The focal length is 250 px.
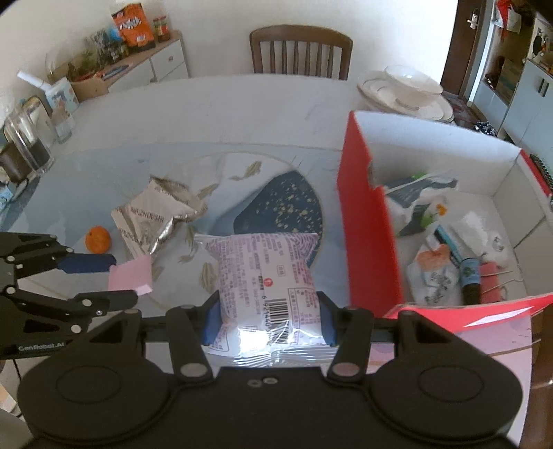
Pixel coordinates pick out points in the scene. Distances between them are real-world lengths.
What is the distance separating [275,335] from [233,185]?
25.5 centimetres

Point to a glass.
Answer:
[31,145]

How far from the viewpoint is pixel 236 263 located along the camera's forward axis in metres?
0.13

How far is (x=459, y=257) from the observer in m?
0.25

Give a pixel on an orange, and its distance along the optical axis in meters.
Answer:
[97, 239], 0.269 meters

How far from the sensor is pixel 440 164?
0.916ft

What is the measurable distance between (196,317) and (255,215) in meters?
0.22

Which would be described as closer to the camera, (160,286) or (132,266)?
(132,266)

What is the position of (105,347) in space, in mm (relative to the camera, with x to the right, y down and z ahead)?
(-46, 32, 56)

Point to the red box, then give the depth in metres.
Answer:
(368,221), 0.198 metres

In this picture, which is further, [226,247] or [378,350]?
[378,350]

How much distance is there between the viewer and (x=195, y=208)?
0.29 meters

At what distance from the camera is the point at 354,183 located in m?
0.24

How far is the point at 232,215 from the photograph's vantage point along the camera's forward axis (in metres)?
0.31

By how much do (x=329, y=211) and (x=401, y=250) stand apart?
0.321 feet

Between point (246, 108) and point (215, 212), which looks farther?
point (246, 108)

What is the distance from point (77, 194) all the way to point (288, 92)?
1.520 ft

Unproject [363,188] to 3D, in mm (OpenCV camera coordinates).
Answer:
(81, -41, 214)

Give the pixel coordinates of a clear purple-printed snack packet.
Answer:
[264, 273]

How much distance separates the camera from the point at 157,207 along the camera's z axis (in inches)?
10.90

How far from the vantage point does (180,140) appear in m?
0.41
